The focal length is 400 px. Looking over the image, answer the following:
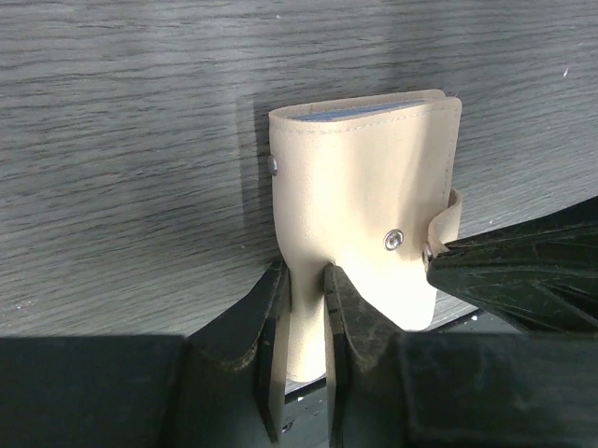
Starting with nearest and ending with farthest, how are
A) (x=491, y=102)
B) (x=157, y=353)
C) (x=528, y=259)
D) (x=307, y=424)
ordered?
(x=157, y=353) → (x=528, y=259) → (x=491, y=102) → (x=307, y=424)

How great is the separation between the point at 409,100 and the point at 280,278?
0.080 m

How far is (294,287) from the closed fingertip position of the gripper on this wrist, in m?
0.009

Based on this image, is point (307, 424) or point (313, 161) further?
point (307, 424)

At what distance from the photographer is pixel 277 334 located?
10.1 cm

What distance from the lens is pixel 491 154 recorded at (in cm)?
18.6

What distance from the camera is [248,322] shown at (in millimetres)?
92

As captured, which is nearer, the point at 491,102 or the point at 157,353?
the point at 157,353

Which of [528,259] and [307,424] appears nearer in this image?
[528,259]

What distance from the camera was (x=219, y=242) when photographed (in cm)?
14.0

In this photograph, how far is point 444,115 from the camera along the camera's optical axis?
0.459 feet

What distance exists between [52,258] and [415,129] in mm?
119

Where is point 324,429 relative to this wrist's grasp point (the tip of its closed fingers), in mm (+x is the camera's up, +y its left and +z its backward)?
(-89, -12, -61)

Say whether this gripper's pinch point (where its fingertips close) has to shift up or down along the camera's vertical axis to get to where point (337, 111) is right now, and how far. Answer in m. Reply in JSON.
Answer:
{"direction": "up", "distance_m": 0.056}

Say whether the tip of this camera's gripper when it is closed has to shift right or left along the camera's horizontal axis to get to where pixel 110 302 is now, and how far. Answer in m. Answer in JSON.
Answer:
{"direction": "left", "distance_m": 0.062}

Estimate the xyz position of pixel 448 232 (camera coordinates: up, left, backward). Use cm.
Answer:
(-0.4, -6.0, -16.1)

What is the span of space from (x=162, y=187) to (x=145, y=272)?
2.9 cm

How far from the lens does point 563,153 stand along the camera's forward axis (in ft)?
0.692

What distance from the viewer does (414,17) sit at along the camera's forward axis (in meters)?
0.140

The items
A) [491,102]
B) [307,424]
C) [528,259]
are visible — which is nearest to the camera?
[528,259]

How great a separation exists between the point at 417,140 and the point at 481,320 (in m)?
0.152

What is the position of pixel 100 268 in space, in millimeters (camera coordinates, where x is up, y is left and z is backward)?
(-14, 61, -126)

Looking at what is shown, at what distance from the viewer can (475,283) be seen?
0.433ft

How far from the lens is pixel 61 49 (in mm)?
100

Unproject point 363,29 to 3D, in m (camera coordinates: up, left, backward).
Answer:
(0.065, -0.021, -0.133)

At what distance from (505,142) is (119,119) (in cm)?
16.5

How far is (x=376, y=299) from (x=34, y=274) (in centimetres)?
11.8
